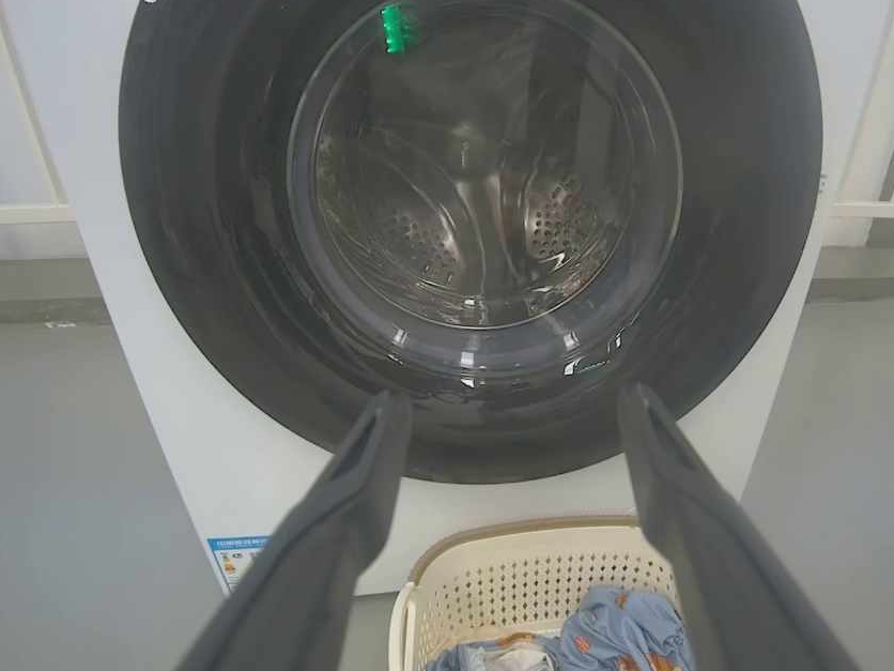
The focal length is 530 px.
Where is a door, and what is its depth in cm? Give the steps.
Position in the image: (199, 201)
Opposite edges: (129, 208), (812, 208)
Size in pixels = 812 - 129 = 683 px
Physical size: about 45.5 cm
Depth = focal length * physical size / size in pixels = 530 * 45.5 / 683 = 35.3 cm
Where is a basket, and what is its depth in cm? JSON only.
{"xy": [529, 576], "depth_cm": 54.4}
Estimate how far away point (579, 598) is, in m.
0.562
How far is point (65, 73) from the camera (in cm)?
30.9
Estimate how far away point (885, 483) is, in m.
0.771
